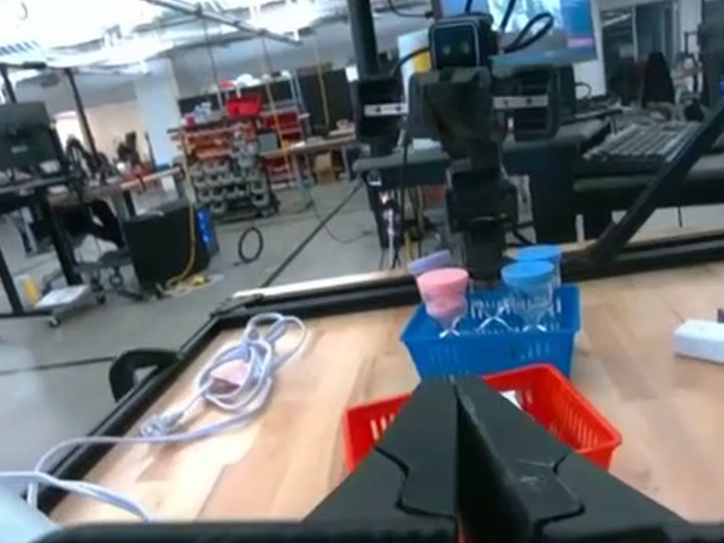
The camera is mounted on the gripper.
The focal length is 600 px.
If I'm looking through this camera, how far away is the surface at (94, 411)? Answer: It's about 2.618 metres away.
Checking: how far is the surface at (253, 134) from my camera right now? Answer: About 4.949 metres from the camera.
Camera distance of the surface at (11, 288)? Answer: Estimated at 4.062 metres.
Given the surface at (415, 353) and the surface at (605, 272), return the one closer to the camera. Answer: It's the surface at (415, 353).
